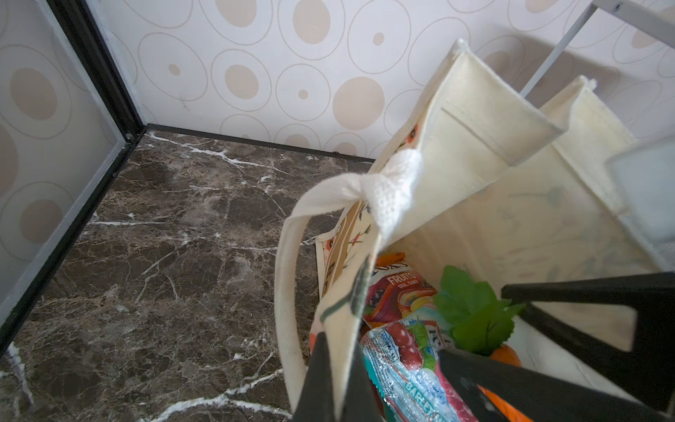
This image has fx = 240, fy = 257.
Where along the depth axis is the white handle near 288,274, counting from the camera (millimetres)? Tell me briefly.
About 135 mm.

Determine whether the surface at 352,371 or the surface at 106,373 is closer to the camera. Tell me briefly.
The surface at 352,371 is closer.

is the camera less than 200 mm away from the surface at 369,41
Yes or no?
No

Report the depth value at the surface at 85,352. [millimetres] Tell me briefly.
It's roughly 255 mm from the lens.

Distance from camera: which is greater, the surface at 58,100 or the surface at 456,402? Tell me briefly.
Probably the surface at 58,100.

